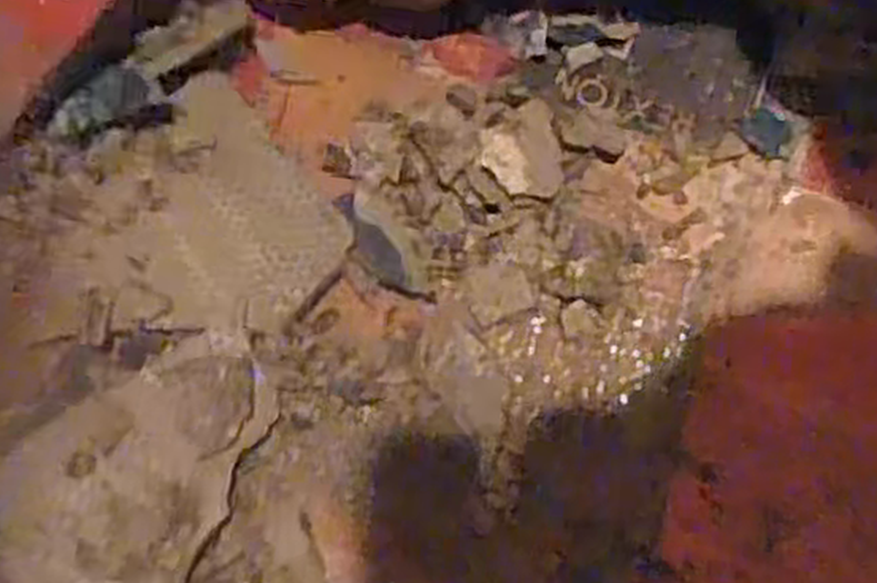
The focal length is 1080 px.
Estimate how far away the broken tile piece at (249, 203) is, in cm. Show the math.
Endpoints: (220, 74), (220, 329)
True size ~ 13.3 cm
Size in pixels = 329 - 74 = 255 px
Distance from the camera = focal length * true size / size in pixels = 1080 * 13.3 / 255 = 56.3 cm
